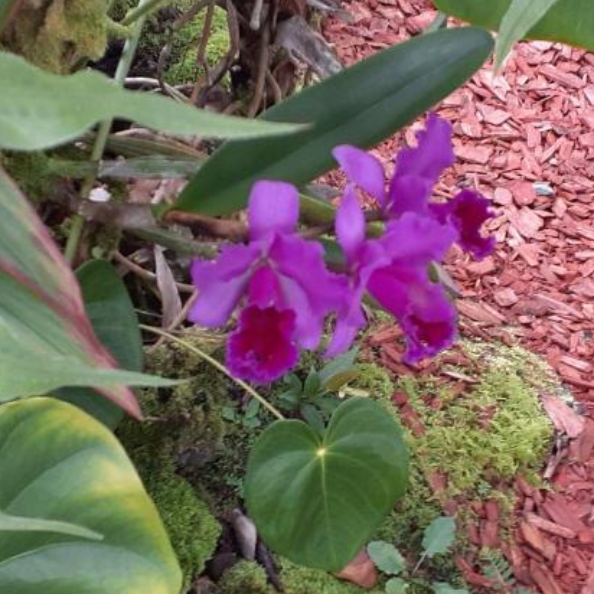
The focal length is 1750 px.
which is nearer, the purple orchid bloom cluster or the plant stem at pixel (120, 81)
=> the purple orchid bloom cluster
What's the end-to-end length of the long narrow leaf at pixel (342, 117)? A rough figure will do.
=> 22 cm
Camera-to-long narrow leaf at pixel (342, 117) range? A rough figure will do.
=> 111 cm
What is the real-world size of the purple orchid bloom cluster at its longest? A rough figure will do.
=> 18 cm
